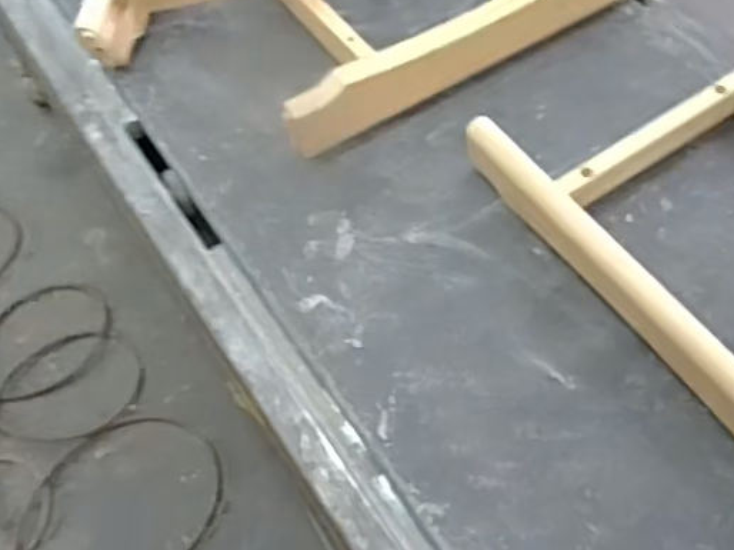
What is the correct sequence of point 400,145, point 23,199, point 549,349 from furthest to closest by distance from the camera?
1. point 23,199
2. point 400,145
3. point 549,349

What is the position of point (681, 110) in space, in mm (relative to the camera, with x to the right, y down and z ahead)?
(336, -176, 898)

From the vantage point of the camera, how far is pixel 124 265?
1746mm

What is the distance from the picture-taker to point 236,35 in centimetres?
108.6

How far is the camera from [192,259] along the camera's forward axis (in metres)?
0.925

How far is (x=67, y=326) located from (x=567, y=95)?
1.136 m

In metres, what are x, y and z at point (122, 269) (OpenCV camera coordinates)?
(-0.479, -0.010, 1.743)

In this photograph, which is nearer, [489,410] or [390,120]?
[489,410]

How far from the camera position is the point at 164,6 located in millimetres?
1104

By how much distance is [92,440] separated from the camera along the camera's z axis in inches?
64.26

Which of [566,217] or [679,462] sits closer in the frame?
[679,462]

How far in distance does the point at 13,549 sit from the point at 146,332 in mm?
440

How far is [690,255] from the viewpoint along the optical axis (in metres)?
0.847

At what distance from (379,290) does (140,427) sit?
91.4 cm

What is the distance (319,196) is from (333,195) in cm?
1.6

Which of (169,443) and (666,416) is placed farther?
(169,443)

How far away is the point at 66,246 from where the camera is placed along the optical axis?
1.798 metres

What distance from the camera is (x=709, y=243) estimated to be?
853mm

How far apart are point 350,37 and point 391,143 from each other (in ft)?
0.407

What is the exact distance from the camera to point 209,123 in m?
1.015

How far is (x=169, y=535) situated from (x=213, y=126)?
82.3 cm

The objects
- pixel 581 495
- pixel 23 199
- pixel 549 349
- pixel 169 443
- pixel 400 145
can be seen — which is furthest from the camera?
pixel 23 199

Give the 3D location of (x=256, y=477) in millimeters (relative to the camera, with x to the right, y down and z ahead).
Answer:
(-191, 354, 1509)
